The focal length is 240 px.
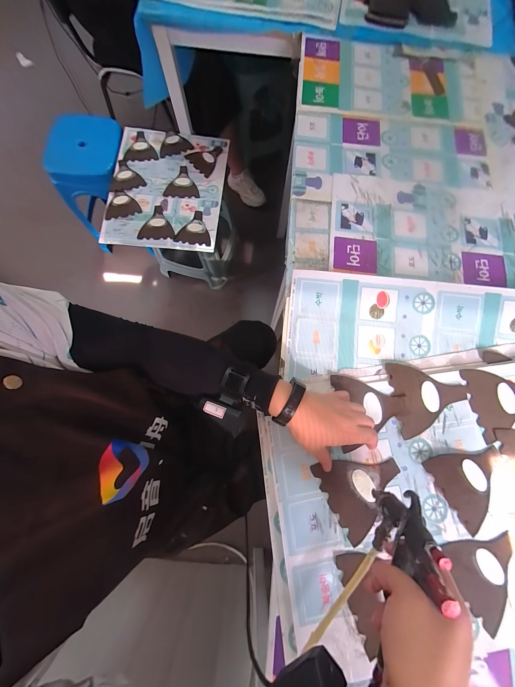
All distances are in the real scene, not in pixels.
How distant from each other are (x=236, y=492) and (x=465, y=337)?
566 mm

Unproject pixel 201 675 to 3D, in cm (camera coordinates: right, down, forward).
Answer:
(-16.0, 95.1, 68.4)

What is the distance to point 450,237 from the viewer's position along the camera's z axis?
1.542ft

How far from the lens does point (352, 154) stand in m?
0.52

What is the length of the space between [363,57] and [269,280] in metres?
0.75

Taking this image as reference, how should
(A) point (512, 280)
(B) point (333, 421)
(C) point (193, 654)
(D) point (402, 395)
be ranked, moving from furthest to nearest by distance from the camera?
(C) point (193, 654) → (A) point (512, 280) → (D) point (402, 395) → (B) point (333, 421)

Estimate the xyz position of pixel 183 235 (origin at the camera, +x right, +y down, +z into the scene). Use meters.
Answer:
(-0.258, -0.376, 0.830)

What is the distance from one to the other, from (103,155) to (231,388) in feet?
3.68

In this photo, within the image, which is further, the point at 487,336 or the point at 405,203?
the point at 405,203

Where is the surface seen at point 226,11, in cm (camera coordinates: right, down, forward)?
(-8.6, -91.8, 66.0)

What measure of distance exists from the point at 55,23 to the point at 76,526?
205.6 centimetres

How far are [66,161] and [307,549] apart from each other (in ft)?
4.52

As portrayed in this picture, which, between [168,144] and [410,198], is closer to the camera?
[410,198]

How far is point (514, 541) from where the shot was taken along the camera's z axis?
1.167 ft

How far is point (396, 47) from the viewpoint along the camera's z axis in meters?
0.57

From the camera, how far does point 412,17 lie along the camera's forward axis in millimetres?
582

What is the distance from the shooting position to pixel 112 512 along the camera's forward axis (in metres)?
0.26

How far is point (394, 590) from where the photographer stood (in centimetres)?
22.1

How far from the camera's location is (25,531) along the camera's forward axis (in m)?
0.18

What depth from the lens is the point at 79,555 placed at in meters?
0.22

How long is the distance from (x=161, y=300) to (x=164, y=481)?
111.4cm

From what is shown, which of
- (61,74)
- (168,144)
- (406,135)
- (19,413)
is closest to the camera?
(19,413)

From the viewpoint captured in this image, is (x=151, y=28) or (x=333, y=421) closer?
(x=333, y=421)
